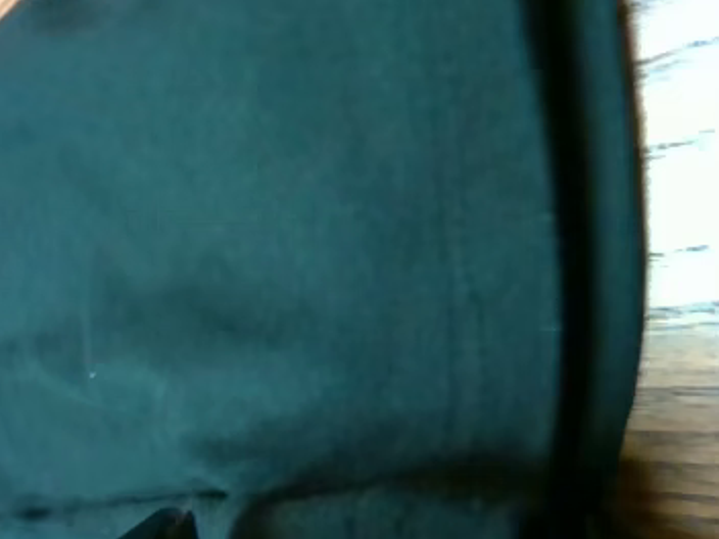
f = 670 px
Operator: Does the camera see the spot at pixel (460, 456) at a greater distance than the spot at pixel (662, 23)? Yes or no?
Robot: yes
Operator: Assess if the spot at pixel (186, 264) is at a larger distance from the camera than the spot at pixel (286, 84). Yes or no?
Robot: yes
Operator: what is distance of the spot at pixel (446, 523) to the camera
Roughly is fine. Tell me briefly.
Robot: Estimated at 95 millimeters.
Operator: What distance is there between the spot at pixel (286, 84) and the spot at pixel (362, 474)? Roughly is fine. Tell me briefly.
Robot: 66 millimeters
Operator: What distance separates the spot at pixel (419, 437) from the camera? Roughly is fine. Tell me briefly.
Robot: About 102 millimeters from the camera.
